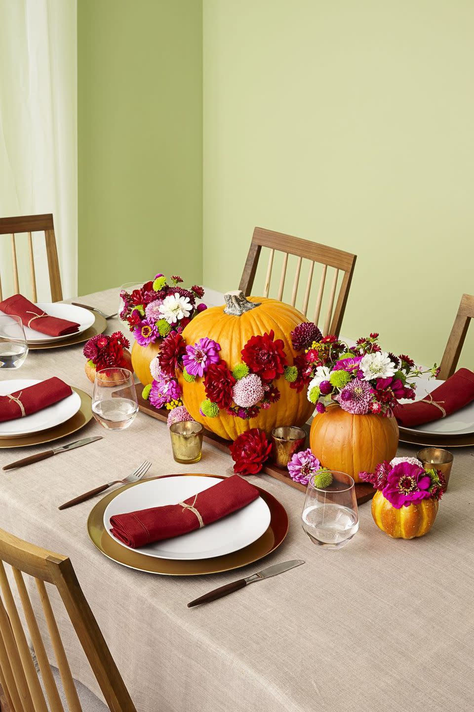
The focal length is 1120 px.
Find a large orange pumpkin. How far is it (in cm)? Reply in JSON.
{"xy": [231, 347], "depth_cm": 209.0}
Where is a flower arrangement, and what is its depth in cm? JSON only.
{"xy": [352, 373], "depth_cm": 196.1}
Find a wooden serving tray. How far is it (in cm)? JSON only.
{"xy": [267, 468], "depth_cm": 209.3}
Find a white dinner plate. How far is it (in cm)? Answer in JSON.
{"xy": [196, 539], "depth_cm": 186.8}
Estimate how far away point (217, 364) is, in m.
2.078
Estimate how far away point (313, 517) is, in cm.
186.0
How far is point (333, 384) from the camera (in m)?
1.963
